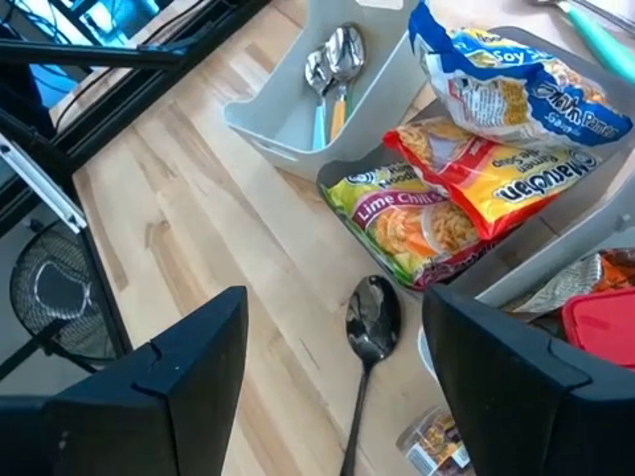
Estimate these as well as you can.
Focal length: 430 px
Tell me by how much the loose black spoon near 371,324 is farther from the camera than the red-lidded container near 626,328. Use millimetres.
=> 112
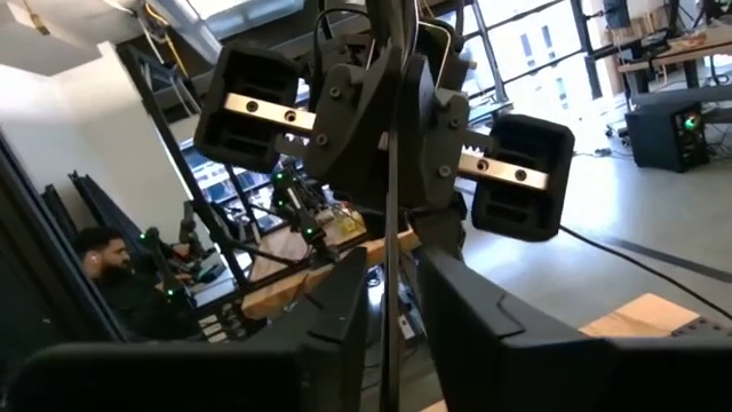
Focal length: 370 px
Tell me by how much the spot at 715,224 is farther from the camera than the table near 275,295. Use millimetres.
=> 646
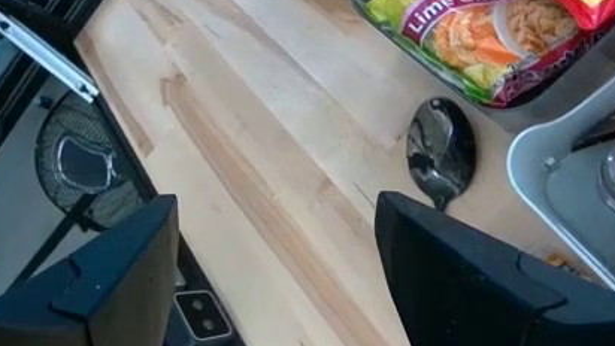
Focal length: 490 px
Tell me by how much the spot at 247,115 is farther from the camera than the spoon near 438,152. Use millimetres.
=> 110
